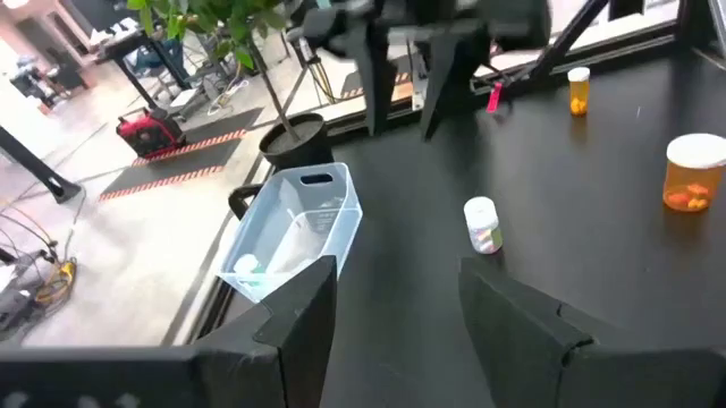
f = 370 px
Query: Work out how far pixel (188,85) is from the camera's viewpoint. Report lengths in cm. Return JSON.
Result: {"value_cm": 413.7}
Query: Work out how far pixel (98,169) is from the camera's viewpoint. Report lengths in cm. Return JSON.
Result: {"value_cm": 384.8}
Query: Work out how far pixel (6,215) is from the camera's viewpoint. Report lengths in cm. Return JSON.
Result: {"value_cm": 340.3}
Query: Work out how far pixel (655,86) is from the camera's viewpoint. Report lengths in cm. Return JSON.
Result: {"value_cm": 52.2}
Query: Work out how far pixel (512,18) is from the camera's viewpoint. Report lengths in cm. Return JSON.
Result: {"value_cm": 22.5}
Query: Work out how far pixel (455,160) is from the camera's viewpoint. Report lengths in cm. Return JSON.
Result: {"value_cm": 56.6}
